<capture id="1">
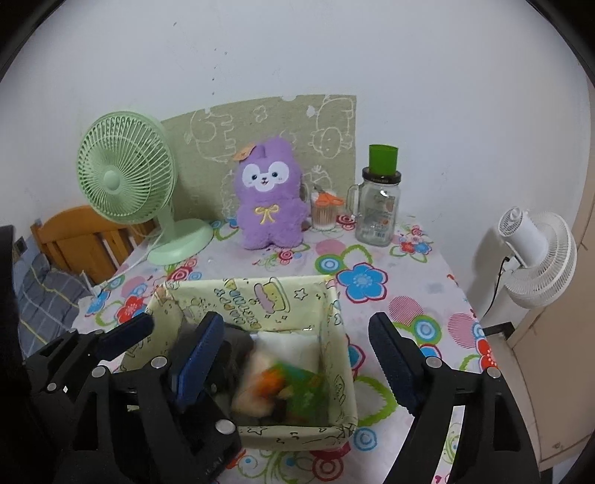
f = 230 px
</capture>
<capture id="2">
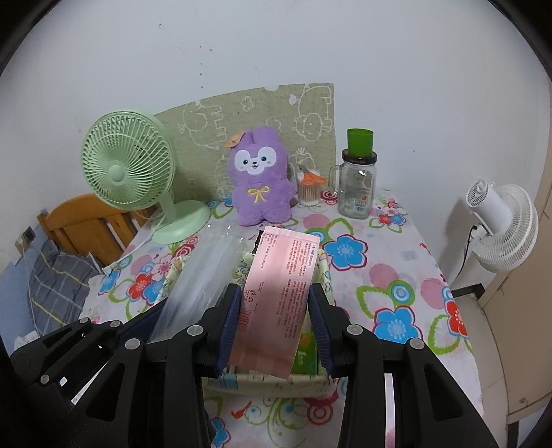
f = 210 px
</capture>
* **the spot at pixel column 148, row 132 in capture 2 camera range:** 283 mm.
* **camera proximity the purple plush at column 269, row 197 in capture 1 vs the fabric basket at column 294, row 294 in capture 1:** The fabric basket.
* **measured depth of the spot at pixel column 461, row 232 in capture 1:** 542 mm.
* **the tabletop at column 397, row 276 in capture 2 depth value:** 308 mm.
